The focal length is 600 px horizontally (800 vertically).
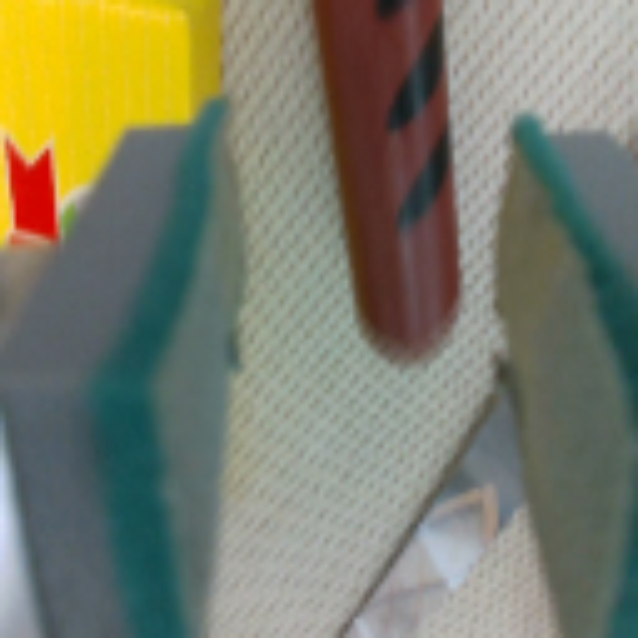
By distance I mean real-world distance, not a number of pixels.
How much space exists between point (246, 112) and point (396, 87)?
0.031 metres

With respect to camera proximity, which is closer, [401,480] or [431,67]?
[431,67]

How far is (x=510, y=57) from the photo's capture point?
0.111 m

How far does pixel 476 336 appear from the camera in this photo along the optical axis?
0.434ft

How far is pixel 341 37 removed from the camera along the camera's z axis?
95mm

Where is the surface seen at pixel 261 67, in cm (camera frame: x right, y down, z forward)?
(-1.0, -3.5, 11.1)

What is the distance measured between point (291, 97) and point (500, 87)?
0.127 feet

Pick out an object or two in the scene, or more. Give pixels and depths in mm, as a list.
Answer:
- sausage [391,176]: 102 mm

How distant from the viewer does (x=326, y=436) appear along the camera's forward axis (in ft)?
0.460

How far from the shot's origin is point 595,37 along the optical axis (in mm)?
112

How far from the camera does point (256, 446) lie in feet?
0.465

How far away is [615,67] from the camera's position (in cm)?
11.4

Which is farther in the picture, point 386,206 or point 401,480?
point 401,480

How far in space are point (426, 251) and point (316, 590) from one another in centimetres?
8.6

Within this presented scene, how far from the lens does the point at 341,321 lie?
5.11 inches

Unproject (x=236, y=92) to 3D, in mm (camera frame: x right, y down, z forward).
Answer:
(-15, -32, 113)
